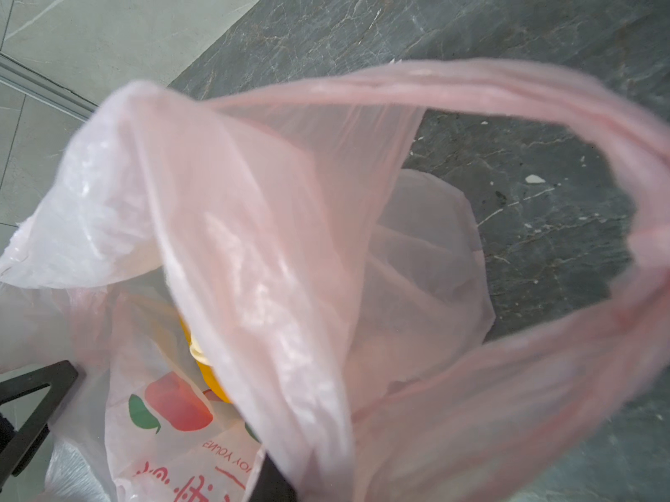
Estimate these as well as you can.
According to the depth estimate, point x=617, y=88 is 7.0 inches from the camera.
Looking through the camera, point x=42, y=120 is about 21.1 inches away.
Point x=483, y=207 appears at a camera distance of 7.9 inches.
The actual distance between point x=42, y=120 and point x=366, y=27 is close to 28.1 inches.
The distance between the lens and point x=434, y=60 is 9.3 inches.
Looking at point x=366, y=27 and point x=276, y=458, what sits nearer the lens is point x=276, y=458.
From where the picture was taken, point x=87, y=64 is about 19.9 inches away.
